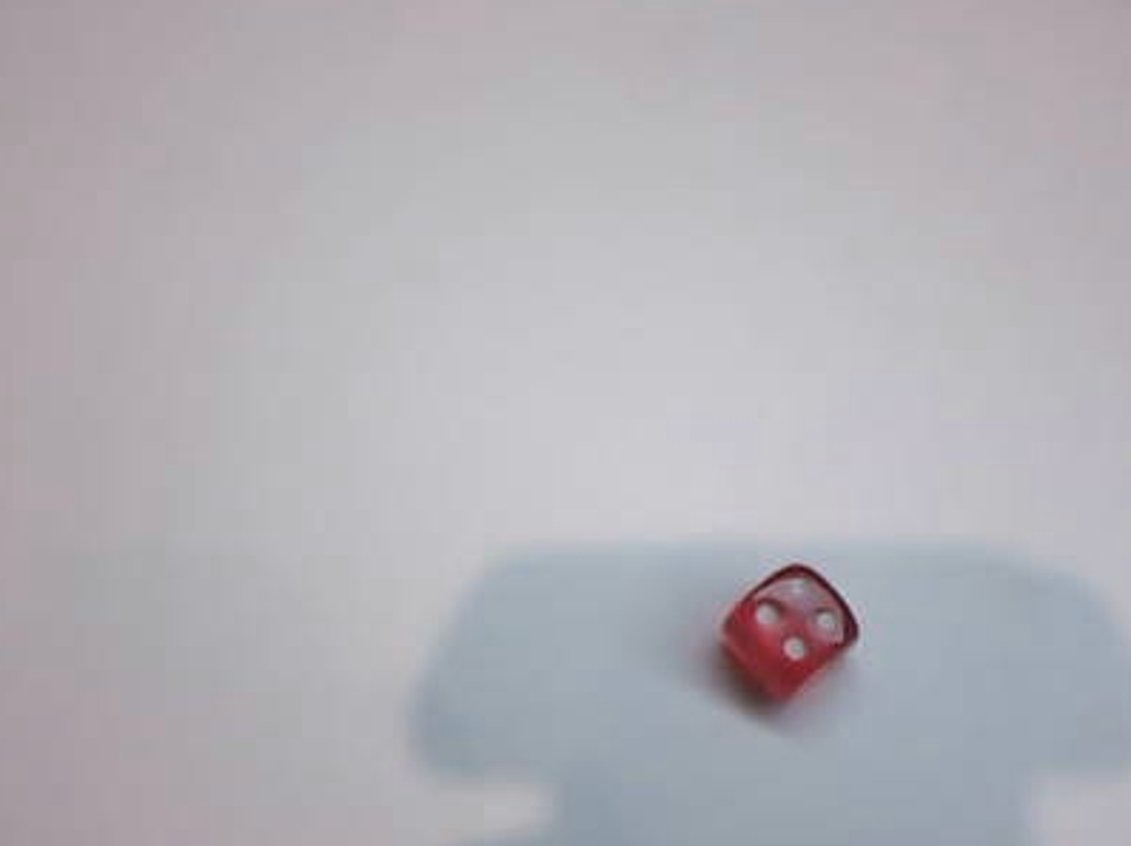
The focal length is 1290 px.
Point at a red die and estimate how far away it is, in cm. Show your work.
Pixel: (787, 628)
Edge pixels: (741, 665), (835, 590)
Size in the image = sqrt((835 - 741)^2 + (665 - 590)^2) = 120 px
True size ≈ 1.4 cm
Depth = focal length * true size / size in the image = 1290 * 1.4 / 120 = 15.0 cm
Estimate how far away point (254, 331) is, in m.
0.18
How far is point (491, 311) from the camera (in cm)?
17.8
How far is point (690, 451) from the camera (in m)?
0.17
